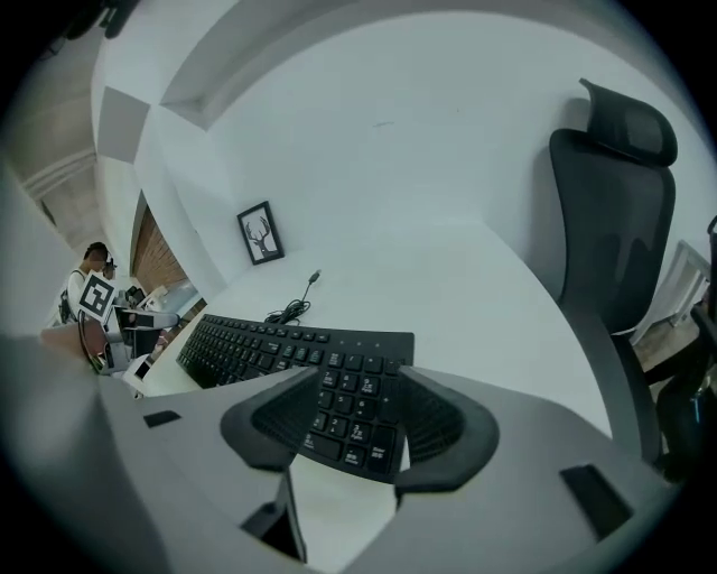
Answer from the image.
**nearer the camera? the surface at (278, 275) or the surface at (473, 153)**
the surface at (473, 153)

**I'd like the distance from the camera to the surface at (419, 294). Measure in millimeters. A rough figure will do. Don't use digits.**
two hundred thirty-eight millimetres

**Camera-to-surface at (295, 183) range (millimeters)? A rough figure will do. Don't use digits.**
four hundred forty-two millimetres

